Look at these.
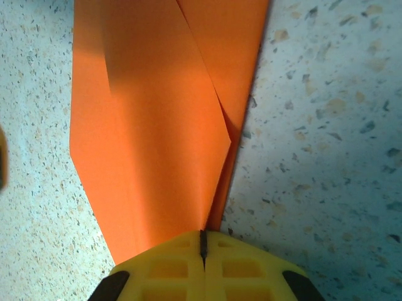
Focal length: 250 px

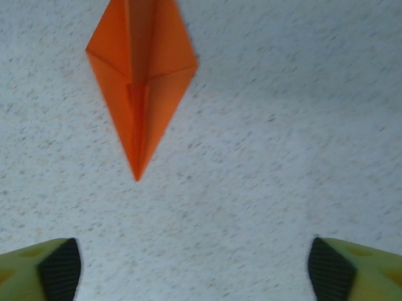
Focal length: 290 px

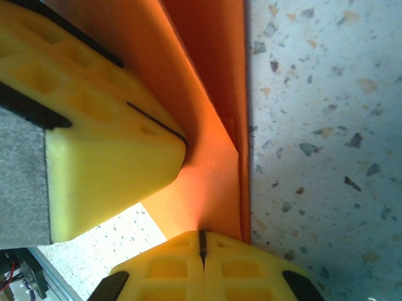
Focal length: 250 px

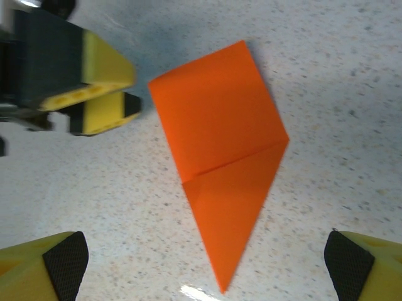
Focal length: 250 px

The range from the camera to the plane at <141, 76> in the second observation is 282 mm.
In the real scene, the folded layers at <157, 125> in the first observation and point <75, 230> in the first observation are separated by 103 mm, point to point.
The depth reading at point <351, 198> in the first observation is 65 mm.
